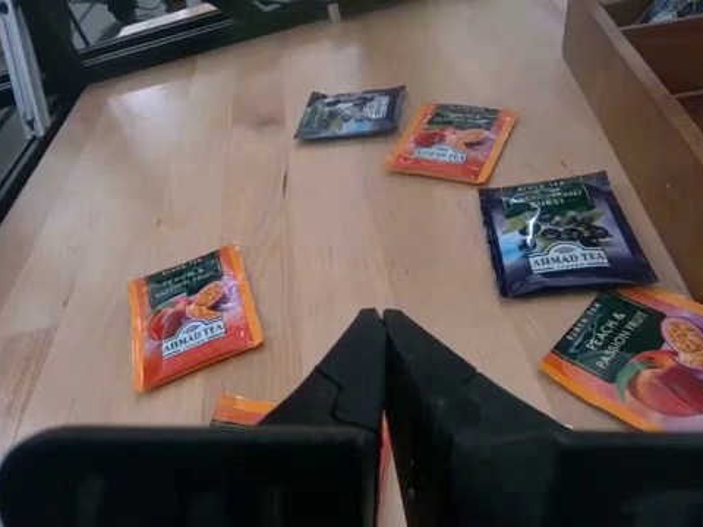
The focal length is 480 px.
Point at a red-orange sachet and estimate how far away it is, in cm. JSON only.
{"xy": [194, 312], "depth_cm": 24.7}
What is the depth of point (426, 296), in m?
0.23
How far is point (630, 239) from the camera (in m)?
0.22
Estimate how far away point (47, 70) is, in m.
0.51
